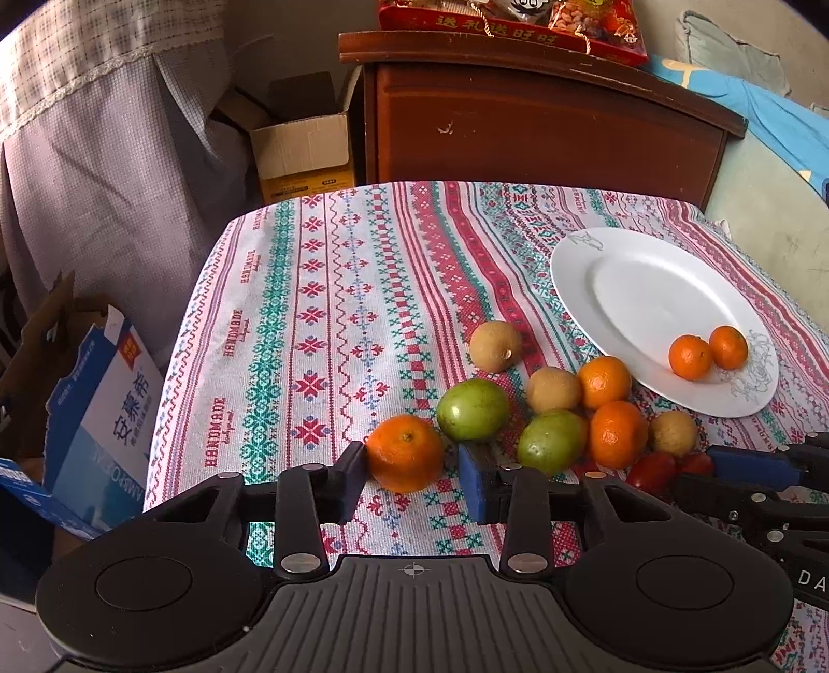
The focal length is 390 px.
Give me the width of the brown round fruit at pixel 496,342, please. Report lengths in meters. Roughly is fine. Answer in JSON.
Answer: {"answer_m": 0.03}
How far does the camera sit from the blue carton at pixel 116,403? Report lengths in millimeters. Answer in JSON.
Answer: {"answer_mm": 338}
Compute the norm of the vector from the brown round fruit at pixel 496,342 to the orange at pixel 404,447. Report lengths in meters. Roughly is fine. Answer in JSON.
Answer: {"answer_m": 0.08}
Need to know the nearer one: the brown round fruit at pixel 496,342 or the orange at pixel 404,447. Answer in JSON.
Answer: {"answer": "orange"}
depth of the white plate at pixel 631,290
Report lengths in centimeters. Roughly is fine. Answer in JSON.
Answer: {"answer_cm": 26}
